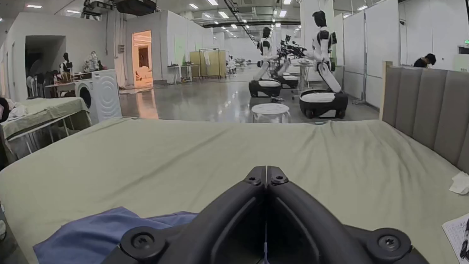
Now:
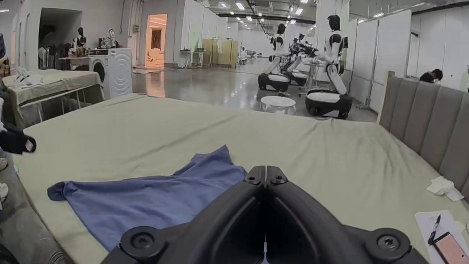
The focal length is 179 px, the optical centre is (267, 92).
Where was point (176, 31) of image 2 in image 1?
[162, 46]
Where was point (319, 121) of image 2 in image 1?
[317, 126]
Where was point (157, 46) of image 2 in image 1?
[145, 64]
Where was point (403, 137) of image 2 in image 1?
[412, 132]
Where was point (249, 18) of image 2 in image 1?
[233, 26]
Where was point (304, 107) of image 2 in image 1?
[299, 111]
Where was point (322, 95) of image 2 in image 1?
[316, 96]
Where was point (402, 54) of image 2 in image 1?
[393, 43]
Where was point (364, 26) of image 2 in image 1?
[350, 19]
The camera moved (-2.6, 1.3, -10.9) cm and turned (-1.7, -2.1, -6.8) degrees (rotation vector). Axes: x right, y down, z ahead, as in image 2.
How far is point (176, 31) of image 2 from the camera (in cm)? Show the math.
Match in image 1: (162, 46)
Lens distortion: too large to triangulate
Depth ≈ 634.7 cm
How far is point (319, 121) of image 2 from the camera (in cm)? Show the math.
Match in image 1: (317, 126)
Lens distortion: small
Without the rotation = (317, 126) rotated by (1.7, 2.1, 6.8) degrees = (320, 127)
Disparity in y = 127 - 121 = 6 px, too small to triangulate
Depth ≈ 108.8 cm
